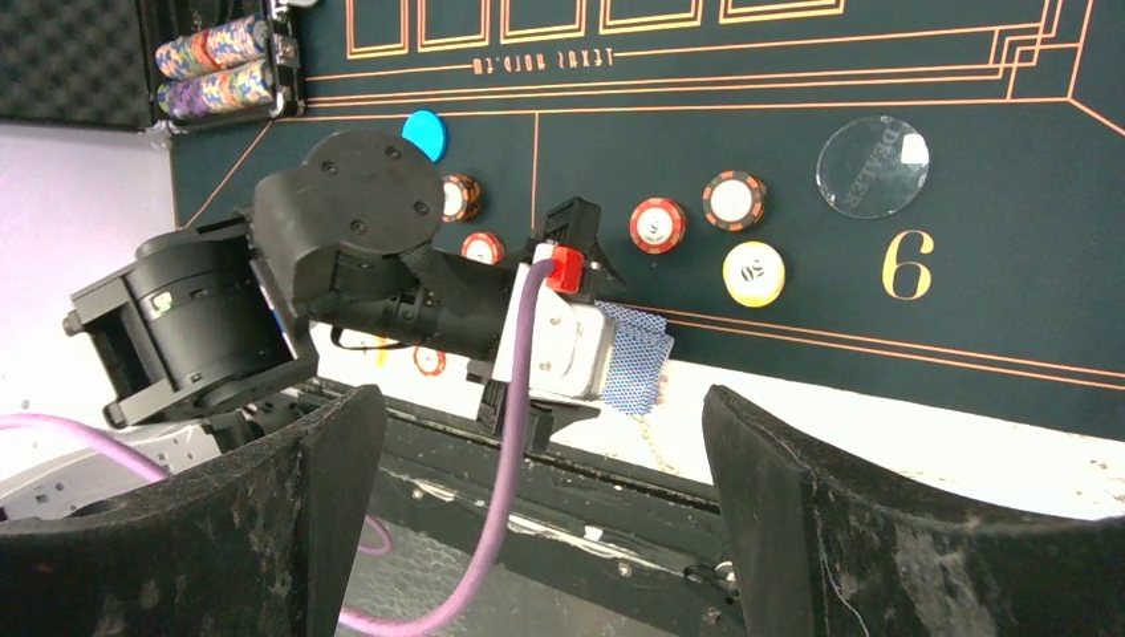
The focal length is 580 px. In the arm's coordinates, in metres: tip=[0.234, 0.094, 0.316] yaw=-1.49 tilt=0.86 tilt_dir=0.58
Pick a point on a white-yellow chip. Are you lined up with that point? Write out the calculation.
White-yellow chip: at (751, 266)
Where the gripper would land if lowered straight down: (761, 295)
Offset right in the picture: about -0.006 m
Offset up in the picture: about 0.020 m
Picture right, in the arm's axes = (cos(yaw), sin(yaw)) = (cos(-1.49), sin(-1.49)) = (0.081, -0.997)
Picture up, in the arm's axes = (-sin(yaw), cos(yaw)) = (0.997, 0.081)
Move = offset right * picture right + offset up * picture up = -0.006 * (0.081, -0.997) + 0.020 * (0.997, 0.081) = (0.019, 0.008) m
Goal = tip + move = (0.234, 0.094) + (0.019, 0.008) = (0.253, 0.102) m
Distance to move = sqrt(0.019^2 + 0.008^2) = 0.021 m
Lined up (within 0.02 m)? 0.021 >= 0.02, so no
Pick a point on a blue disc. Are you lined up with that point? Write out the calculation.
Blue disc: at (423, 129)
Where the gripper would land if lowered straight down: (761, 295)
Offset right in the picture: about -0.304 m
Offset up in the picture: about 0.140 m
Picture right, in the arm's axes = (cos(yaw), sin(yaw)) = (cos(-1.49), sin(-1.49)) = (0.081, -0.997)
Picture up, in the arm's axes = (-sin(yaw), cos(yaw)) = (0.997, 0.081)
Move = offset right * picture right + offset up * picture up = -0.304 * (0.081, -0.997) + 0.140 * (0.997, 0.081) = (0.115, 0.314) m
Goal = tip + move = (0.234, 0.094) + (0.115, 0.314) = (0.349, 0.408) m
Distance to move = sqrt(0.115^2 + 0.314^2) = 0.334 m
Lined up (within 0.02 m)? 0.334 >= 0.02, so no
